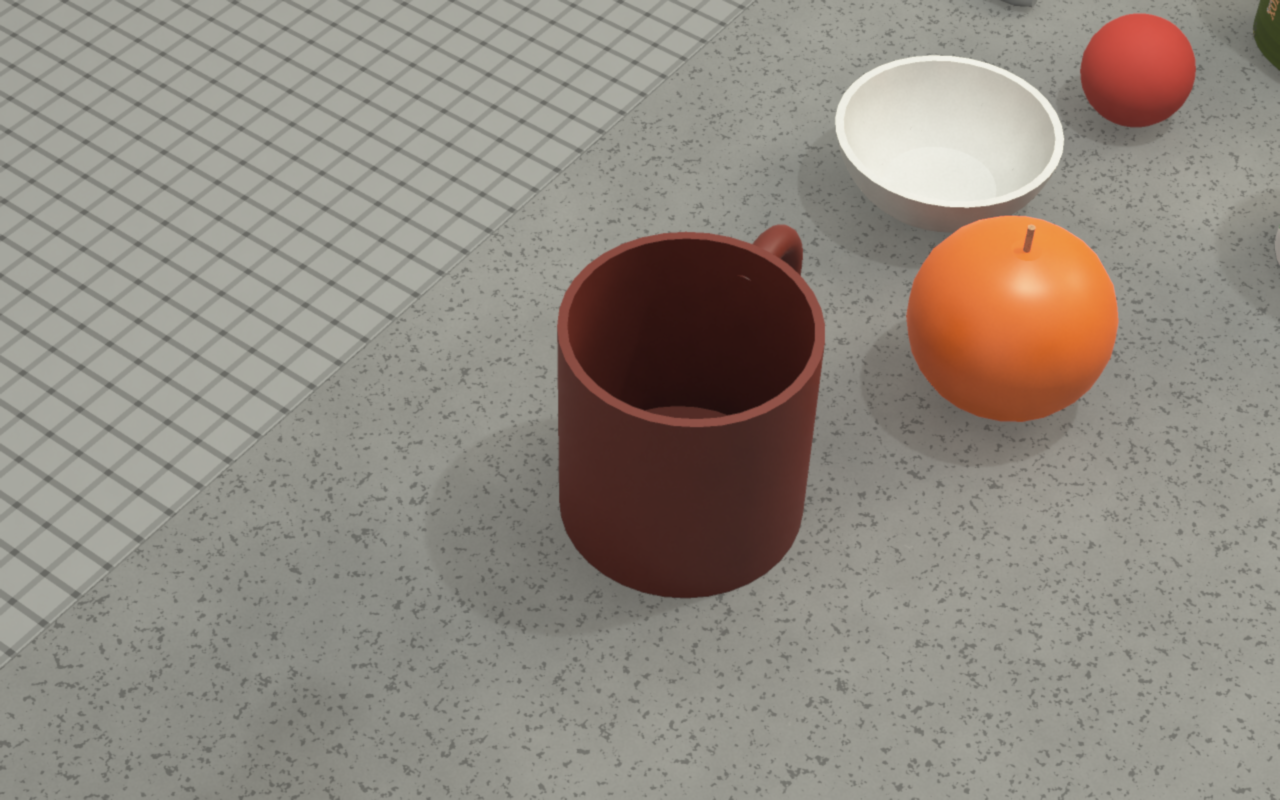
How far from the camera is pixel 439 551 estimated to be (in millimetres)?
675

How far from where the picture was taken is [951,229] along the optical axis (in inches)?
29.80

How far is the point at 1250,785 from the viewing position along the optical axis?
24.59 inches

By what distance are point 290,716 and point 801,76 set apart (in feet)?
1.123

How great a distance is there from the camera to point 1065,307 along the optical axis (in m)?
0.672

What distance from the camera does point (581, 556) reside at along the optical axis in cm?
67.5

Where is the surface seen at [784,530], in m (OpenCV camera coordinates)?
(0.045, 0.041, 0.664)

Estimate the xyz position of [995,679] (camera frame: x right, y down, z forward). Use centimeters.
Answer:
(10.8, 8.5, 64.7)

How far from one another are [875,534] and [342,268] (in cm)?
109.7

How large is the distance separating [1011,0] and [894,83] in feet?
0.316

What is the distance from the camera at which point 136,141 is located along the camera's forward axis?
5.967 feet

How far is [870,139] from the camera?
2.597ft

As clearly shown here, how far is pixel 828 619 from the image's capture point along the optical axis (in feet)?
2.168

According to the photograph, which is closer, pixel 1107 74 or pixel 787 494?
pixel 787 494

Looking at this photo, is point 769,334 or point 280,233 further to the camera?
point 280,233

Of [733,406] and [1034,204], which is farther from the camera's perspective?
[1034,204]

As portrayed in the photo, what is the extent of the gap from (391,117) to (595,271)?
123.6 cm
